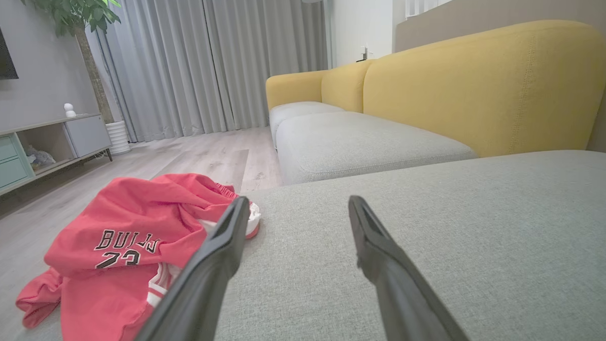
Query: The spot at (430, 189) — depth? Measure in metres.
Result: 0.40 metres
Query: How far back is the spot at (173, 70) relative to the spot at (42, 234), as seen by the camera? Measure in metres.
Result: 2.23 metres
Query: I need to know which is nearer the camera, the spot at (275, 119) or the spot at (522, 6).
Result: the spot at (522, 6)
Query: Find the depth of the spot at (104, 21). Measure in metres.
Result: 2.52 metres
Query: Need depth of the spot at (106, 87) from the camera. Measure in metres.
Result: 3.15 metres
